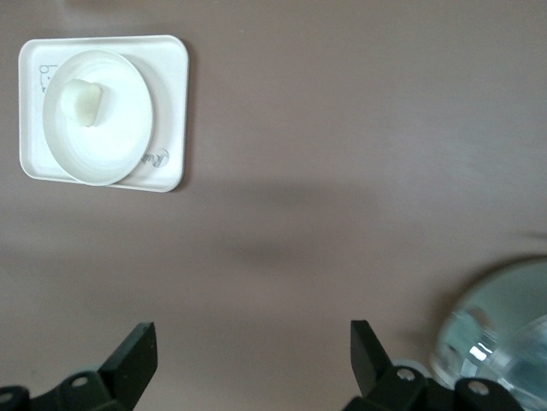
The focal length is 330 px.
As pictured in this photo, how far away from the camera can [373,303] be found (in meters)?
0.43

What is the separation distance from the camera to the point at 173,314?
50.7cm

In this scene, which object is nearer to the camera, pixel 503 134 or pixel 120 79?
pixel 503 134

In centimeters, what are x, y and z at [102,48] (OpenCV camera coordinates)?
(-26.1, -24.0, 49.6)

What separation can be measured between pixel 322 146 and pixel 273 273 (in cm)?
18.4

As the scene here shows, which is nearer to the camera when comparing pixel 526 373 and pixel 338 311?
pixel 526 373

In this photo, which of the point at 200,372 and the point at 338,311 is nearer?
the point at 338,311

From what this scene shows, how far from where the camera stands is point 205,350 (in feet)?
1.63

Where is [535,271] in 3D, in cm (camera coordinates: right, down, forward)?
(28.1, 6.9, 35.4)

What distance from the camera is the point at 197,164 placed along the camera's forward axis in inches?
18.64

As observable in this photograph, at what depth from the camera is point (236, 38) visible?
0.44 m

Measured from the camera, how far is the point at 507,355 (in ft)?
0.94

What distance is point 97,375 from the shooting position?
10.8cm

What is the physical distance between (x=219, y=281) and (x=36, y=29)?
0.50 meters

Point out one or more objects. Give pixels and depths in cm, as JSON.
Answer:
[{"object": "tray", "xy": [176, 104], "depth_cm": 47.0}, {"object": "plate", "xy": [120, 145], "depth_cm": 49.9}, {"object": "bun", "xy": [82, 99], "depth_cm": 46.8}]

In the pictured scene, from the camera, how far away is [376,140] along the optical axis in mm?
406

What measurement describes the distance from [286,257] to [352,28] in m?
0.30

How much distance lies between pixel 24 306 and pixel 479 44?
802mm
